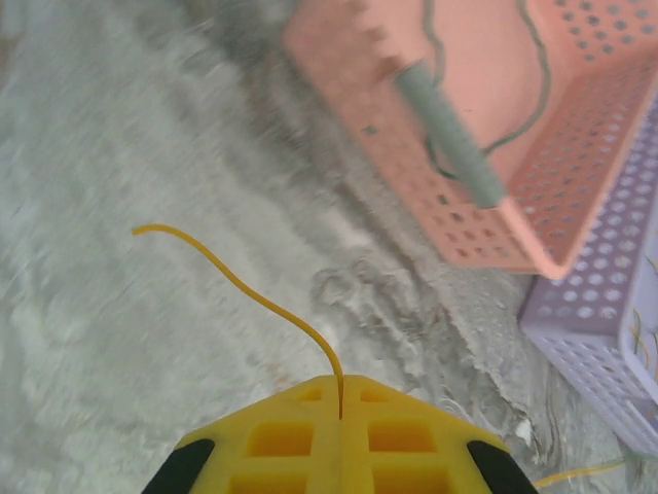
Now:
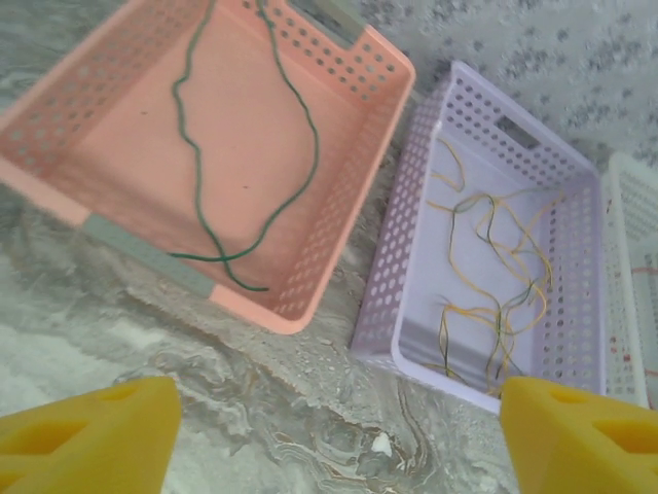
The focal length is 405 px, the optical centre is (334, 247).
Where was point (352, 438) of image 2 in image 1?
[502, 415]
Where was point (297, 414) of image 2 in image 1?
[463, 372]
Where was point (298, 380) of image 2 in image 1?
[471, 336]
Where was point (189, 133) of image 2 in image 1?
[430, 29]
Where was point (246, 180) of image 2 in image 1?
[468, 103]
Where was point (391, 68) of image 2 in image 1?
[649, 30]
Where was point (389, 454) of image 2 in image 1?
[528, 443]
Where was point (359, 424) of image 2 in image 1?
[510, 403]
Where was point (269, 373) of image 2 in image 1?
[449, 319]
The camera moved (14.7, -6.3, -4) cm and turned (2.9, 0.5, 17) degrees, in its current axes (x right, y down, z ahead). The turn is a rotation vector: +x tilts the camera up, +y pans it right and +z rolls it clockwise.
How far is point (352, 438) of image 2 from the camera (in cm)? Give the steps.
Match in image 1: (502, 415)
Lens distortion: small
Without the rotation = (502, 415) rotated by (-2.9, -0.5, -17) degrees = (546, 381)
Shift in x = 546 − 352 = 194 px
Pixels from centre = 546 − 334 = 212 px
Depth = (focal length × move right − pixels from centre × move ahead) ÷ shift = (405 × 14.7 − 212 × (-4)) ÷ 194 = (5953.5 − (-848)) ÷ 194 = 6801.5 ÷ 194 = 35.1 cm
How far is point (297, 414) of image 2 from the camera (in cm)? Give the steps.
Match in image 1: (463, 372)
Lens distortion: small
Without the rotation = (463, 372) rotated by (-2.9, -0.5, -17) degrees = (495, 351)
Shift in x = 495 − 297 = 198 px
Pixels from centre = 495 − 334 = 161 px
Depth = (focal length × move right − pixels from centre × move ahead) ÷ shift = (405 × 14.7 − 161 × (-4)) ÷ 198 = (5953.5 − (-644)) ÷ 198 = 6597.5 ÷ 198 = 33.3 cm
